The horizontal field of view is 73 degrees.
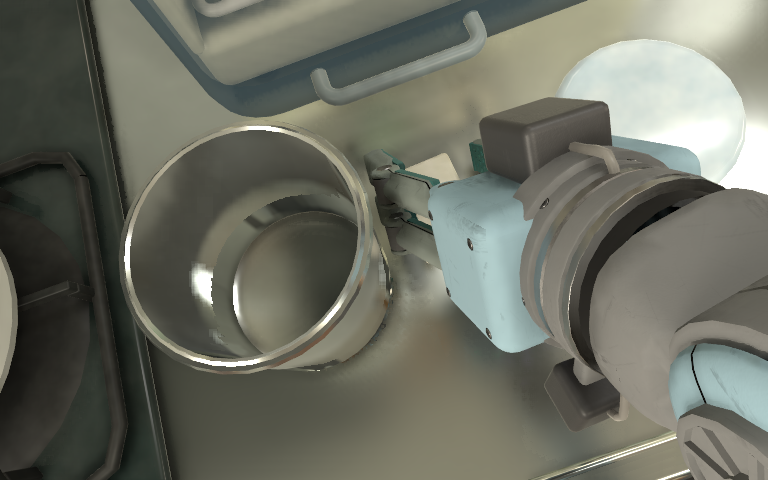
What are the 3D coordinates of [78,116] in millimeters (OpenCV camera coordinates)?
(-227, -92, 385)

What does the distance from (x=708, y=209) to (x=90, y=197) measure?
1.194 ft

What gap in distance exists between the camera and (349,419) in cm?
31.1

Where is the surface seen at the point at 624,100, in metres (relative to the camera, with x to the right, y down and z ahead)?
(0.130, -0.075, 0.280)

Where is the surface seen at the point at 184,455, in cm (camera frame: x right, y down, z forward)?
(-12.2, 13.2, 31.7)

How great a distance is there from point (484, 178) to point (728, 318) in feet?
0.366

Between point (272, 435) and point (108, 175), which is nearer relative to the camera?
point (272, 435)

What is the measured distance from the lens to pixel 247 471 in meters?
0.310

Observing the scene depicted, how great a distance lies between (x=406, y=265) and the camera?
1.090ft

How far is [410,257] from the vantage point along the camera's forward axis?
333 mm

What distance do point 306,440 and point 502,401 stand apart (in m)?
0.118

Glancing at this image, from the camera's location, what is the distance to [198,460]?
315 mm

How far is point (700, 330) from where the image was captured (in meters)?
0.098

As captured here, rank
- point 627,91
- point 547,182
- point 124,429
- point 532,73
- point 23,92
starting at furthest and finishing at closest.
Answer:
point 23,92 > point 532,73 > point 124,429 > point 627,91 > point 547,182

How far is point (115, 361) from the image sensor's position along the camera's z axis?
0.321 m

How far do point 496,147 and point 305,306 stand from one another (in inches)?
7.32

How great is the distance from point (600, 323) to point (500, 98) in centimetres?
25.8

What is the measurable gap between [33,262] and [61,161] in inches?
2.85

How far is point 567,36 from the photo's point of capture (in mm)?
363

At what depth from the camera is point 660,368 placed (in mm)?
118

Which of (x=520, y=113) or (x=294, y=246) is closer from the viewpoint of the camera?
(x=520, y=113)

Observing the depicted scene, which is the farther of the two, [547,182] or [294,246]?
[294,246]

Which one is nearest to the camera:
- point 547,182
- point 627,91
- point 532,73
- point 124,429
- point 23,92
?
point 547,182
